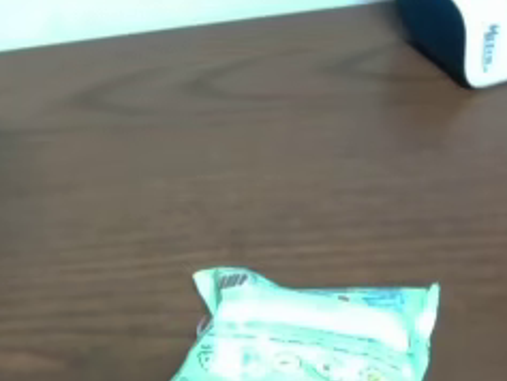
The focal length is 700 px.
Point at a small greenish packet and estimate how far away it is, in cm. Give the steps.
Pixel: (313, 349)
Edges: (199, 334), (429, 354)
Span in the image = √((429 - 199)² + (354 - 334)²) = 231 px
Physical span ≈ 10.9 cm
Depth = focal length · physical span / span in the image = 700 · 10.9 / 231 = 33.0 cm
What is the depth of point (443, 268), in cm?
37.4
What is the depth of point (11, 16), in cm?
56.9
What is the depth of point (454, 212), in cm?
40.5
